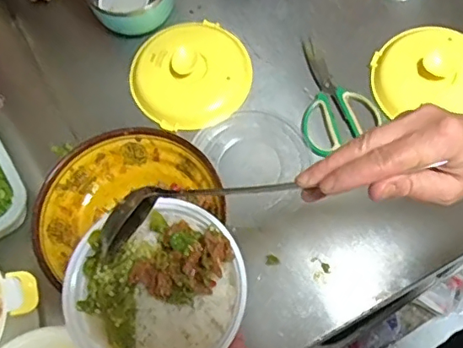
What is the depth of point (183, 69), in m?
0.73
